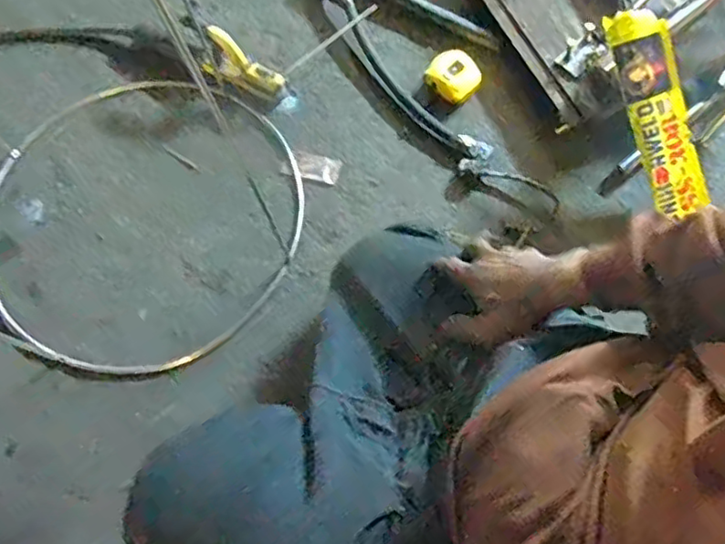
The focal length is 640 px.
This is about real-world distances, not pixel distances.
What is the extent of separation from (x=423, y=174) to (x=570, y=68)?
254 millimetres

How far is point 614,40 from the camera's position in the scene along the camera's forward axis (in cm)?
75.3

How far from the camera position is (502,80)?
0.88 meters

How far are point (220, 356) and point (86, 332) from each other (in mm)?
170

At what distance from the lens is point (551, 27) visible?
0.88 meters

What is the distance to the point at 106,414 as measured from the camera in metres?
0.79

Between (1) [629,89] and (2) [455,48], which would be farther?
(2) [455,48]

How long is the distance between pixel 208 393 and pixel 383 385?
29.2cm

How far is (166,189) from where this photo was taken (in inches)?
35.22

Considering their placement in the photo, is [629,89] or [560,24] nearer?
[629,89]

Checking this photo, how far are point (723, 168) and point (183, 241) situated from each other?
75.5 cm

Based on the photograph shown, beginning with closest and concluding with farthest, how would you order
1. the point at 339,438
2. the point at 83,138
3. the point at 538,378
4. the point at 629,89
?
the point at 538,378, the point at 339,438, the point at 629,89, the point at 83,138

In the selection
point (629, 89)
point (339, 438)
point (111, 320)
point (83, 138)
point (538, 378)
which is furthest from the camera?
point (83, 138)

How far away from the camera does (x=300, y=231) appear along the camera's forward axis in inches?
33.22

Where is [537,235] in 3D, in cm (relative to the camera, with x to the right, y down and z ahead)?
(23.4, -4.9, 82.8)

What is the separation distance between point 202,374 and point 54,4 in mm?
636

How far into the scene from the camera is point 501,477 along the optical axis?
39.0 centimetres

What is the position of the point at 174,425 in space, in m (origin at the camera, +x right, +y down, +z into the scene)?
(-0.215, 0.177, 0.775)

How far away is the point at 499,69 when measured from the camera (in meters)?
0.89

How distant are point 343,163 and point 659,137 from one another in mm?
417

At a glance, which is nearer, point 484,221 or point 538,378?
point 538,378

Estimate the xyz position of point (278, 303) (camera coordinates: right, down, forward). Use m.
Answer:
(-0.104, 0.038, 0.822)

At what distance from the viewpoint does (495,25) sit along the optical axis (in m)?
0.90
